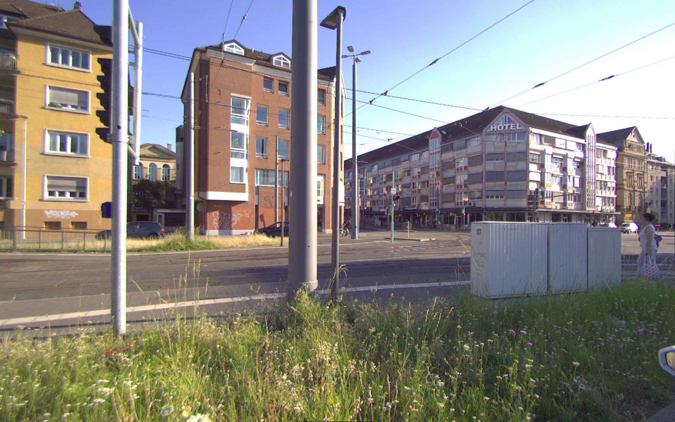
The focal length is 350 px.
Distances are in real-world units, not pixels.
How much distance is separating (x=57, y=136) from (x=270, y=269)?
106 ft

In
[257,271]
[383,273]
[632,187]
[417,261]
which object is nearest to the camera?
[383,273]

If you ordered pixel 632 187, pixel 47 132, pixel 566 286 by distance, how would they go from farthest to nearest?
pixel 632 187, pixel 47 132, pixel 566 286

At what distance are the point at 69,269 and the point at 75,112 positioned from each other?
24.3 meters

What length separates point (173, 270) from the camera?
9110 mm

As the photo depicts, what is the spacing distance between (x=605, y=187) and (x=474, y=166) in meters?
32.0

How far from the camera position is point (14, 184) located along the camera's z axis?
2533 centimetres

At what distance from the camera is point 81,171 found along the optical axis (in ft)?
89.5

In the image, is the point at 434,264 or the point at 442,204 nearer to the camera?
the point at 434,264

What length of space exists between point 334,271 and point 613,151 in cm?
8881

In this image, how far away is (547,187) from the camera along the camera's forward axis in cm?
5920

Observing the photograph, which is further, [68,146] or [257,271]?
[68,146]

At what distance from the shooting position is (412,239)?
23.0 metres

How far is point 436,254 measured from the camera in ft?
45.7

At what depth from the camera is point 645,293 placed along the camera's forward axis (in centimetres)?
502

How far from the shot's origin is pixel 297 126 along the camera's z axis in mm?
4481

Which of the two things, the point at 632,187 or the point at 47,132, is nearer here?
the point at 47,132

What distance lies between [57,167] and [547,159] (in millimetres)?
66875

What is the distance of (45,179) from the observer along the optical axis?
26330 mm

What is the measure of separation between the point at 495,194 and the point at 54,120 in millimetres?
57262

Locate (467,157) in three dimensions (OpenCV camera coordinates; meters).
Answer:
(22.60, -9.60, 61.55)

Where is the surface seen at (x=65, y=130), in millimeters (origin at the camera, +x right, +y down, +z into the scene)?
(-21398, -6228, 26963)

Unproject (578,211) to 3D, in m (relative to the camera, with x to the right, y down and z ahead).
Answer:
(44.87, -0.31, 65.02)
